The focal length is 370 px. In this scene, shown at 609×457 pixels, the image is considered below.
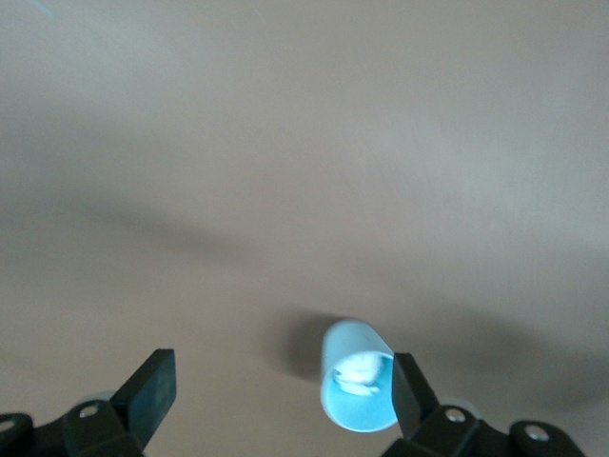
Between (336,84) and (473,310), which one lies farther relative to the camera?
(473,310)

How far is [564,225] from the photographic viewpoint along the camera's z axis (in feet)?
1.217

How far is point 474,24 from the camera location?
0.325 m

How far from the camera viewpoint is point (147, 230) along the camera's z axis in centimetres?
34.7

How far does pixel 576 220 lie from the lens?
1.215 ft

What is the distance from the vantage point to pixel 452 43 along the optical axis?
327 millimetres

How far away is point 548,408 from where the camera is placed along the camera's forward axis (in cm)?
41.7

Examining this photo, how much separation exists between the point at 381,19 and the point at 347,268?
22.7 cm

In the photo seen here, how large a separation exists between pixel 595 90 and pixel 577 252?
158 mm

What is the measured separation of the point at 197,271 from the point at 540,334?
0.368m

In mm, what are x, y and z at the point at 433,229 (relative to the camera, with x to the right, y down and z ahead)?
(124, -3, 363)

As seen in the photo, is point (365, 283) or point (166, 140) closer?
point (166, 140)

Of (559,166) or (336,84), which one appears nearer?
(336,84)

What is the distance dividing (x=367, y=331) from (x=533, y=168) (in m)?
0.226

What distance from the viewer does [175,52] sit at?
0.315m

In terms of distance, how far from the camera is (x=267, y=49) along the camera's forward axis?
0.319 m

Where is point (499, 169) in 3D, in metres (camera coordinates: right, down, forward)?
(0.185, -0.061, 0.355)

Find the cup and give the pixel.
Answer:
(354, 386)
